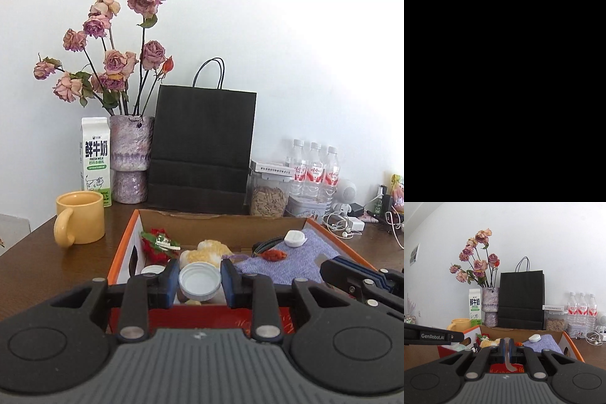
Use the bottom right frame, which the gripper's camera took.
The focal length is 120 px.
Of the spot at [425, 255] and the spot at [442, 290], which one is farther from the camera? The spot at [425, 255]
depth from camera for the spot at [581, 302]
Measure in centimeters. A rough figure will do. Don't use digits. Fifty-four centimetres
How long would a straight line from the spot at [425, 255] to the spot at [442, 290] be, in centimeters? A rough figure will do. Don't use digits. Seventy-five centimetres
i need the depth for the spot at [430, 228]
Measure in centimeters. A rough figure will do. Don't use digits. One hundred twenty-five centimetres
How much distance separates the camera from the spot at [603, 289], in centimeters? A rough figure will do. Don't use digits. Fifty centimetres
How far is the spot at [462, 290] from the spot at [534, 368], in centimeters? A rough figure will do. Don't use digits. Ninety-six centimetres
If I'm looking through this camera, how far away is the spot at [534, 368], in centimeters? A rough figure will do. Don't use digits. Six centimetres
